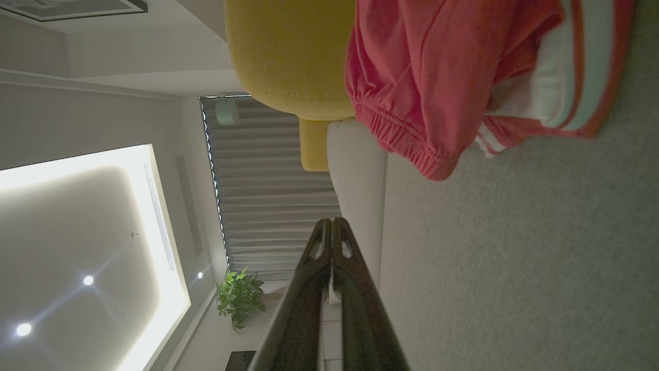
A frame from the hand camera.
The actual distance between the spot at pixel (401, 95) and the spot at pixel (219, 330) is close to 4109 mm.
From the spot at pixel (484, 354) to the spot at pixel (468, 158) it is 141 mm.
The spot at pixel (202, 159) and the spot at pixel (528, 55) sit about 4269 mm from each other.
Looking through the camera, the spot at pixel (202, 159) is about 3816 mm away.
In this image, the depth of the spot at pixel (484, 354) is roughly 176 mm.
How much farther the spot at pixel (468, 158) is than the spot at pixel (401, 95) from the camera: 45 mm.
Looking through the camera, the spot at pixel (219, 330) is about 3490 mm away.
